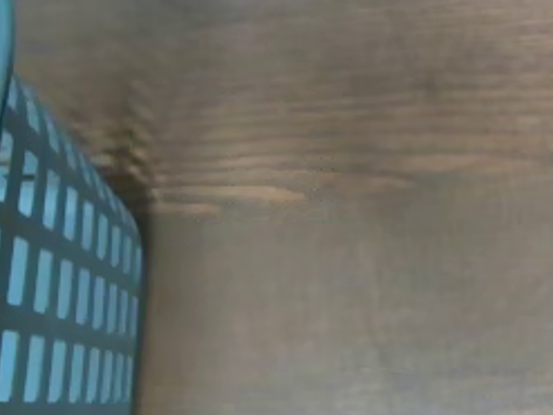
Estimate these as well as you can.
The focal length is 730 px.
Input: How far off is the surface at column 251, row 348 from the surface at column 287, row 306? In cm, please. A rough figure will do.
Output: 4
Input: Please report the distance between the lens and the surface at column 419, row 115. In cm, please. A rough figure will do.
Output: 51
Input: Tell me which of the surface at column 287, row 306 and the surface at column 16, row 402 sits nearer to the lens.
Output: surface at column 16, row 402
